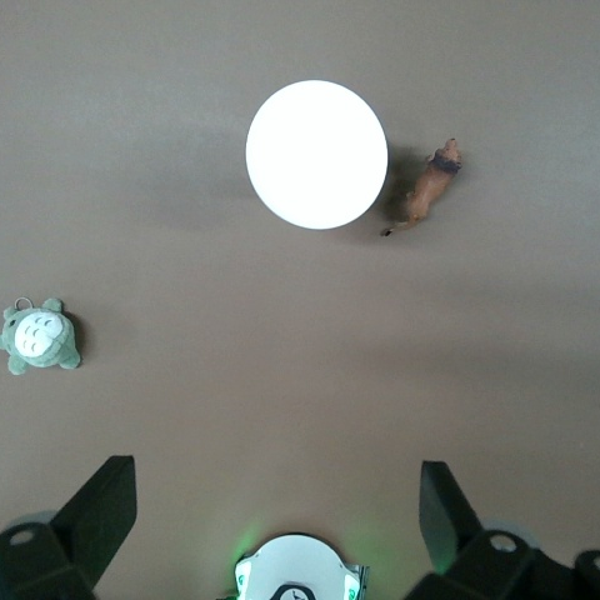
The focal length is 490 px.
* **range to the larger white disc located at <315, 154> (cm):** 38.6
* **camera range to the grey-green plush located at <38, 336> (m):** 0.613
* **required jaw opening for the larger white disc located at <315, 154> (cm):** 11.8
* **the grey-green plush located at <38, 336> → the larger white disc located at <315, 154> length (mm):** 447
